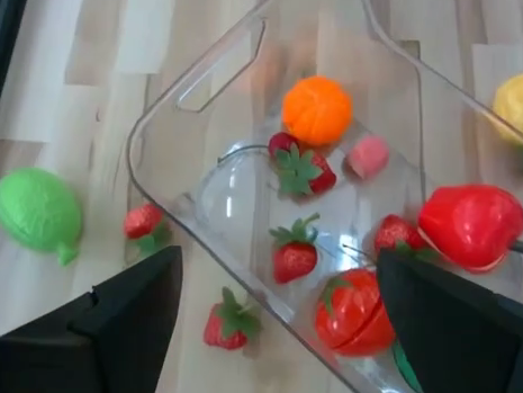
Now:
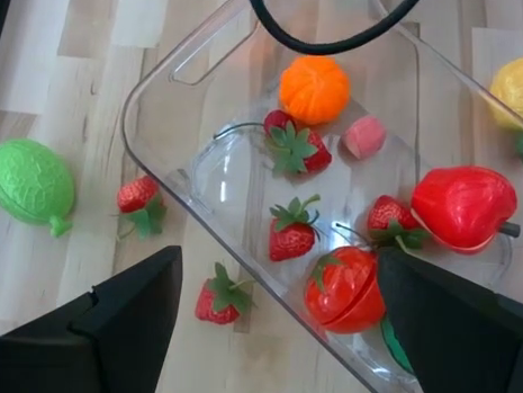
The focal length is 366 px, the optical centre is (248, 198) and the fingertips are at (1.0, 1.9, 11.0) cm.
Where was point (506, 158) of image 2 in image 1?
[513, 172]
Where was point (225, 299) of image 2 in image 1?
[233, 324]
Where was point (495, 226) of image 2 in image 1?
[506, 245]
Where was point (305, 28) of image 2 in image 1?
[305, 52]
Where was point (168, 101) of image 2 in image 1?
[172, 130]
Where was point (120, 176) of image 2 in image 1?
[126, 203]
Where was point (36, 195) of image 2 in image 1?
[44, 223]
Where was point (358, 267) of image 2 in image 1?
[367, 290]
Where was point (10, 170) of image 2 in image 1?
[18, 199]
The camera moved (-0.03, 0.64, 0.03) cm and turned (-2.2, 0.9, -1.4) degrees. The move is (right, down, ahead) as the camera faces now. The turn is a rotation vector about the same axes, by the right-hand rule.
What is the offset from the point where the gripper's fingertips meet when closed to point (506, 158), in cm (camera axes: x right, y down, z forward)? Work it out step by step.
Same point in image 1: (513, 172)
Lens distortion: small
Corrected for the turn = (513, 172) rotated by (2.2, -0.9, 1.4) degrees = (506, 165)
Shift in y = 165 - 158 = 7 px, too small to triangulate
Depth ≈ 28.5 cm
Right of the camera ≈ 20.4 cm
Down from the camera ≈ -3.2 cm
Offset = (right, down, depth) - fingertips = (20.4, -3.2, 28.5) - (1.0, 1.9, 11.0) = (19.4, -5.1, 17.5) cm
If I closed now, would that point be between the fingertips? no
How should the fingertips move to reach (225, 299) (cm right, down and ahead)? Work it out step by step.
Same point in image 1: (233, 324)
Lens distortion: small
Corrected for the turn = (233, 324) rotated by (2.2, -0.9, 1.4) degrees = (225, 308)
Shift in y = 308 - 299 = 9 px, too small to triangulate
Depth ≈ 23.6 cm
Right of the camera = (x - centre x) · depth / focal length = (225 - 248) · 23.6 / 366 = -1.5 cm
Down from the camera = (y - centre y) · depth / focal length = (299 - 198) · 23.6 / 366 = 6.5 cm
Offset = (right, down, depth) - fingertips = (-1.5, 6.5, 23.6) - (1.0, 1.9, 11.0) = (-2.5, 4.6, 12.6) cm
If I closed now, would that point be between the fingertips? no
